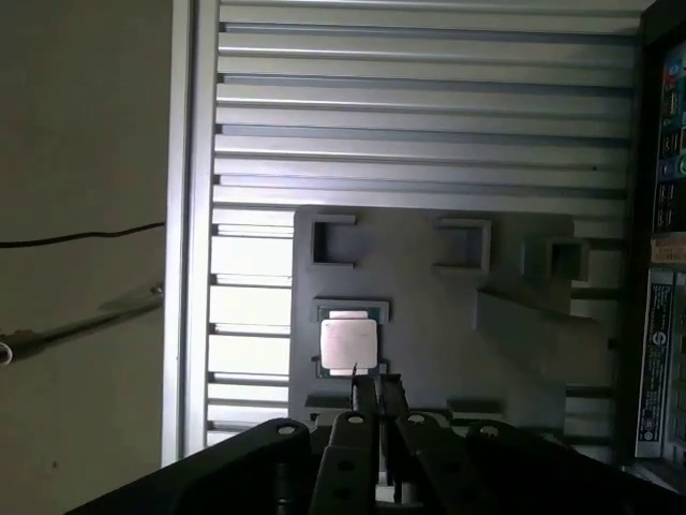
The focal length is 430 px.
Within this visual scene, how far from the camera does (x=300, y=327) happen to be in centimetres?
33.1

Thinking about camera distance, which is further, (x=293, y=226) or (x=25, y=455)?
(x=25, y=455)

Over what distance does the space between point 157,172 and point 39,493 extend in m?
0.975

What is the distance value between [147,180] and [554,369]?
117.9cm

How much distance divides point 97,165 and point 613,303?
1.244 m

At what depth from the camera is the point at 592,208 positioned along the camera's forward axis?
331 mm

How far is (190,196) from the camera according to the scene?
0.342 meters

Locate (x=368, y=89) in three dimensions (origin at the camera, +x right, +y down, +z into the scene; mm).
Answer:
(19, -136, 331)

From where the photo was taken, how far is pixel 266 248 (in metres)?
0.337

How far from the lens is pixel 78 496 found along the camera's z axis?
3.921ft

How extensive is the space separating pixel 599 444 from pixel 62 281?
128.6cm

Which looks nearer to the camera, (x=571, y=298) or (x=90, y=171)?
(x=571, y=298)

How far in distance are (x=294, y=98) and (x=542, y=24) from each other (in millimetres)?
202

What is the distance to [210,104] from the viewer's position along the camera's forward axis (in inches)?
13.08

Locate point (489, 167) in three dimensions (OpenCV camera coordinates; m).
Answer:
(0.114, -0.074, 0.332)

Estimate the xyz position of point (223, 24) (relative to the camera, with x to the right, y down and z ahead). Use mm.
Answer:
(-96, -189, 332)

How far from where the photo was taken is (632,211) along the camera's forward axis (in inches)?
12.56

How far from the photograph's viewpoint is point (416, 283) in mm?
329

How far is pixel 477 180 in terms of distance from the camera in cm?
33.2

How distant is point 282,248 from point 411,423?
238 mm

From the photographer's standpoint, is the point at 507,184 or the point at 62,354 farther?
the point at 62,354
